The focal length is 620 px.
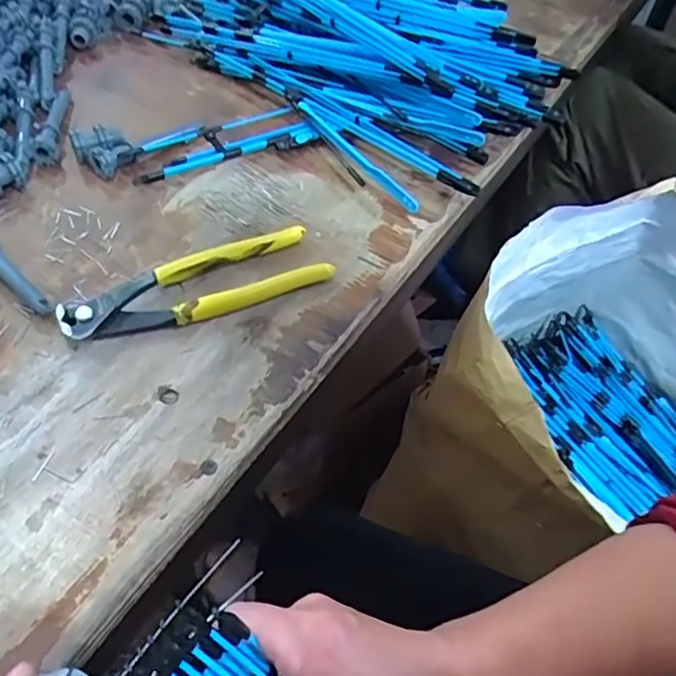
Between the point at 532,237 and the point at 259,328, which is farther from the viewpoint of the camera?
the point at 532,237

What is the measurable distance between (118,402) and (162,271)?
0.088m

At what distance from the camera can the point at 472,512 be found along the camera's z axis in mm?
600

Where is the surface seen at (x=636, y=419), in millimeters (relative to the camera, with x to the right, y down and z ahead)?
(343, 94, 713)

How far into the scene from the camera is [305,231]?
1.404 ft

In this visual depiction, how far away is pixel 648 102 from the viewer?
768 mm

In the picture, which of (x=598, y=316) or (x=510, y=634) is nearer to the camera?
(x=510, y=634)

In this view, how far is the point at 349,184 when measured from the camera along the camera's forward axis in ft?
1.553

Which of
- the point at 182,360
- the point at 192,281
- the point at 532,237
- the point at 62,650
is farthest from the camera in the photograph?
the point at 532,237

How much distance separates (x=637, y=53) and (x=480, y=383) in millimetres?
557

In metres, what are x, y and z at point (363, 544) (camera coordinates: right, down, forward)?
(0.020, 0.160, 0.478)

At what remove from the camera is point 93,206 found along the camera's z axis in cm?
43.8

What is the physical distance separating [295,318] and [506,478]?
0.861ft

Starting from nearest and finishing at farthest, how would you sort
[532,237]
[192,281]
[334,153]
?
[192,281], [334,153], [532,237]

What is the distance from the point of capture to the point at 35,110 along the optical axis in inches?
19.85

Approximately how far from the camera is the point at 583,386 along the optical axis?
725mm

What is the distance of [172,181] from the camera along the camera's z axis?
0.461m

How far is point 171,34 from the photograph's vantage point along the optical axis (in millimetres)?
593

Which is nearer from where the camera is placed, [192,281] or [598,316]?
[192,281]

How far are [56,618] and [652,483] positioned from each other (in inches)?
23.68

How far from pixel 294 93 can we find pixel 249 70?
0.058m

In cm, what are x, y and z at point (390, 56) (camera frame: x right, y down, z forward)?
(4.1, -22.2, 48.8)

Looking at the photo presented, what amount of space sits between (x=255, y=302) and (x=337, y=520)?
21.5 cm
